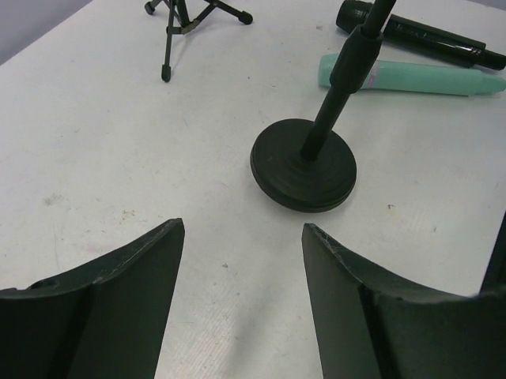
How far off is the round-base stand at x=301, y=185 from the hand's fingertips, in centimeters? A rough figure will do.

16 cm

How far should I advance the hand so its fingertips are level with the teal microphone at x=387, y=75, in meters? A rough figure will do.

0.29 m

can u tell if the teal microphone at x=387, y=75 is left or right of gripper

Right

